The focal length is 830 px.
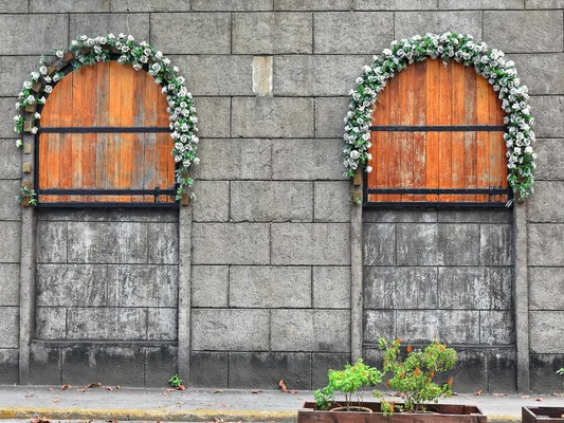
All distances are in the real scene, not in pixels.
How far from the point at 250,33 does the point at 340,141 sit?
6.57ft

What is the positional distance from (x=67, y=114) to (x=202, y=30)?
2.29 meters

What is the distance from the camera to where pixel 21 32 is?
11.9 m

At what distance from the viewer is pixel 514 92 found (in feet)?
37.5

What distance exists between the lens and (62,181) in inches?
468

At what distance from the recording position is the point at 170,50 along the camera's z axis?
11860mm

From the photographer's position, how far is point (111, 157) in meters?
11.9

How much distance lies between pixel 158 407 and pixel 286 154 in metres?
3.89

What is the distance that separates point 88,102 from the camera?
11911 millimetres

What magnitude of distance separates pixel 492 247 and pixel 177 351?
15.4ft

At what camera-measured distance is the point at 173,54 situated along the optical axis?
1187 cm

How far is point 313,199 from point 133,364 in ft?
11.3

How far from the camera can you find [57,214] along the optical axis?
11977 millimetres

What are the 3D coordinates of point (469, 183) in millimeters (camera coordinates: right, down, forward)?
(2632, -394, 11705)

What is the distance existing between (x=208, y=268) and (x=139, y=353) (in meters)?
1.55

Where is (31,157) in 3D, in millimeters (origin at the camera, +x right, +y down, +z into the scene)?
(-3576, -777, 11818)

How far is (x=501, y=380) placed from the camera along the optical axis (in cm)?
1148

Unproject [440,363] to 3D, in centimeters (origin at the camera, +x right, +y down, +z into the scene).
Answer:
(154, 148, 810)
